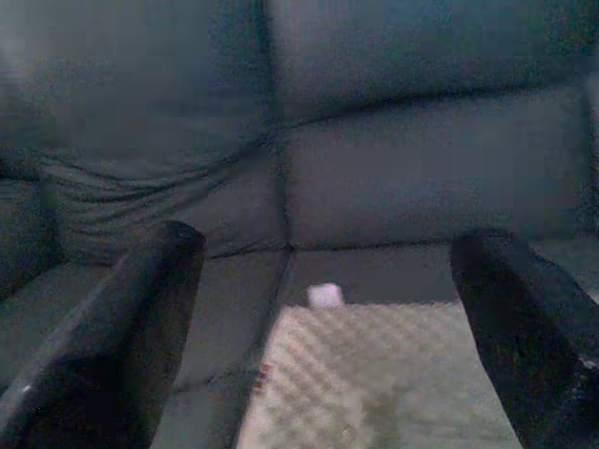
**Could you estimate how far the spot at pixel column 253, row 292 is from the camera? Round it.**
64 centimeters

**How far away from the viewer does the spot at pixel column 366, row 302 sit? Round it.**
55 centimeters

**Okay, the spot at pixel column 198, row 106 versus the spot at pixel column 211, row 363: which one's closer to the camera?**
The spot at pixel column 211, row 363

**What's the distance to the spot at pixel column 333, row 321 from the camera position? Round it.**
47 centimeters

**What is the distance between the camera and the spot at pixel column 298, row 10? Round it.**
61 centimeters

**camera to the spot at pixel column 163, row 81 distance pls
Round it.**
63 centimeters

